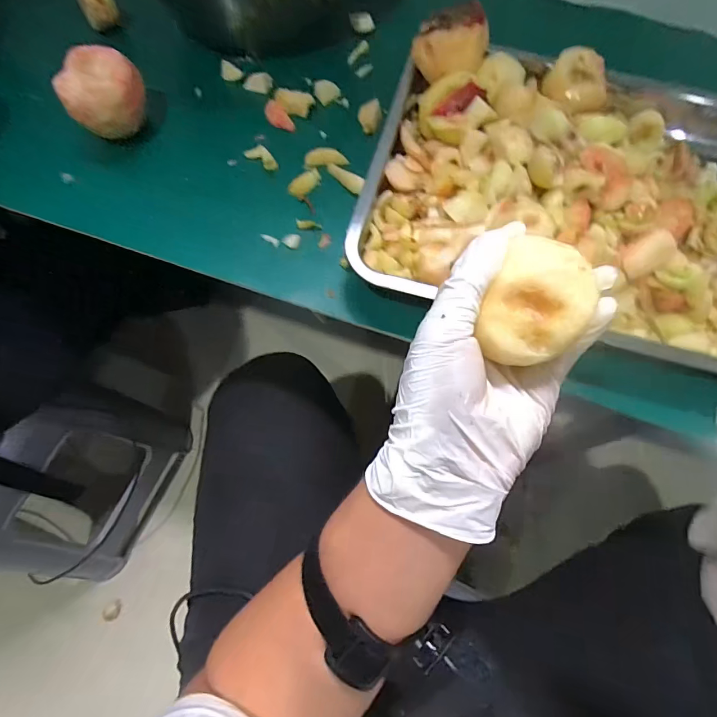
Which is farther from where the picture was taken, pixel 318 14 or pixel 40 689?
pixel 40 689

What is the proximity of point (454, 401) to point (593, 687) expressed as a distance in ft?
1.274

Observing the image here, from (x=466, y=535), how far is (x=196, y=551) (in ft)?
1.146

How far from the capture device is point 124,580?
3.915 ft

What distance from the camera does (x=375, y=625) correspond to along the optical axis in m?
0.229

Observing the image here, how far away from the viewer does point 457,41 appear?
0.430 m

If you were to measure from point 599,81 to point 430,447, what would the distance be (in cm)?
47.0

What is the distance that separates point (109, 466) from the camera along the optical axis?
0.808 meters

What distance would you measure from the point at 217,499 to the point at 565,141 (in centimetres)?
47.7

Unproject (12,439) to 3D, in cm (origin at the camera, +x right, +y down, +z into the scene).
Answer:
(-47.6, 11.1, 58.1)

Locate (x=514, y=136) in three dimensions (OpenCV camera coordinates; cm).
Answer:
(13.8, -19.6, 37.3)

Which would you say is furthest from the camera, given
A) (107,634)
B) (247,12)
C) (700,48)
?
(107,634)

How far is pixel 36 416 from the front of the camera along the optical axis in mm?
617

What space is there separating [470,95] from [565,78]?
0.122 meters

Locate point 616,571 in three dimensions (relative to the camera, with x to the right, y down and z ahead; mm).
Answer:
(265, 219, 435)

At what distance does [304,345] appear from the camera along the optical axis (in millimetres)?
1307

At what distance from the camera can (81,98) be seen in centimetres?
43.0

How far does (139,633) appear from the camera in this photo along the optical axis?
3.941 feet

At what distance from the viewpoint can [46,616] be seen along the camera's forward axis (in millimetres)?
1042

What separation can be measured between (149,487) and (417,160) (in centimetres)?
89.8

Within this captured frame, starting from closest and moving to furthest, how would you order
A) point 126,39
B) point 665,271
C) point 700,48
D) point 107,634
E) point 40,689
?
point 665,271
point 126,39
point 700,48
point 40,689
point 107,634

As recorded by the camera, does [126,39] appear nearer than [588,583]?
No
